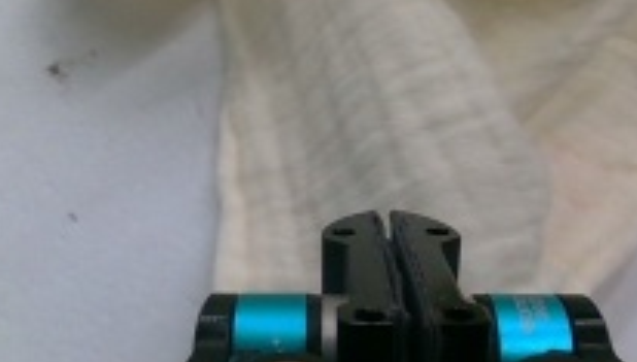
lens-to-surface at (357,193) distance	13.2 centimeters
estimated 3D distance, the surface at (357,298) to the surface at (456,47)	8.2 centimeters
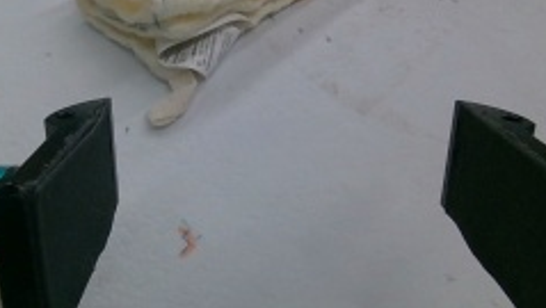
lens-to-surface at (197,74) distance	20.9 centimeters
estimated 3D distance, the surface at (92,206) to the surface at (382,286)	10.9 centimeters
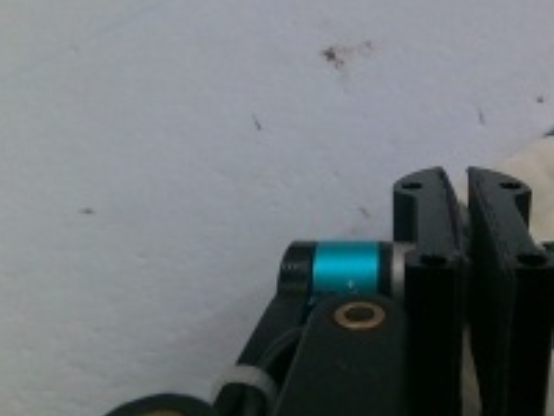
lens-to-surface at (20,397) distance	11.1 centimeters
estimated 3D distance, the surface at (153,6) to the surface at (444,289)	11.3 centimeters
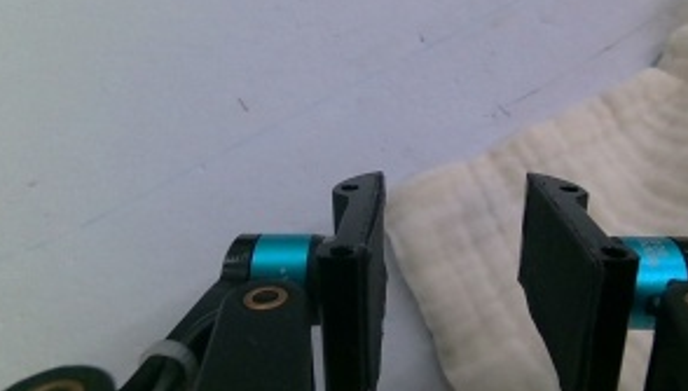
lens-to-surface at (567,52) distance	17.3 centimeters
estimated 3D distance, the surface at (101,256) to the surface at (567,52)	15.9 centimeters
